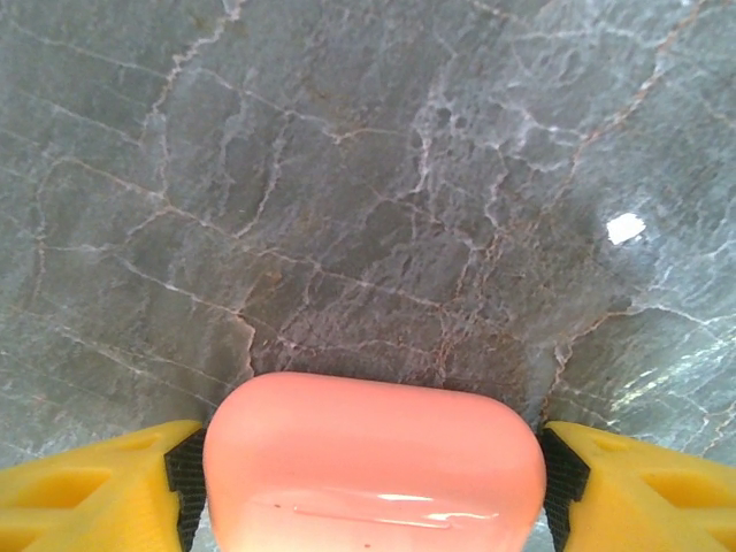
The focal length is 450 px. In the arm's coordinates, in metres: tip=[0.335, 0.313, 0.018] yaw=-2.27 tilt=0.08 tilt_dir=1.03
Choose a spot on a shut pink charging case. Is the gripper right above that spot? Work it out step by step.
Shut pink charging case: at (374, 461)
Going straight down, the gripper lands at: (374, 441)
Gap right in the image ≈ 0.001 m
Gap up in the image ≈ 0.014 m, after correcting for the viewing angle (in raw pixels, the point is below the landing spot)
Image right, in the arm's axes = (cos(yaw), sin(yaw)) = (cos(-2.27), sin(-2.27)) = (-0.644, -0.765)
Image up, in the arm's axes = (-sin(yaw), cos(yaw)) = (0.765, -0.644)
Move = gap right × image right + gap up × image up = 0.001 × (-0.644, -0.765) + 0.014 × (0.765, -0.644) = (0.010, -0.010) m
New position = tip + move = (0.335, 0.313) + (0.010, -0.010) = (0.345, 0.303) m
Distance to move = √(0.010² + (-0.010)²) = 0.014 m
Lined up (within 0.02 m)? 0.014 < 0.02, so yes
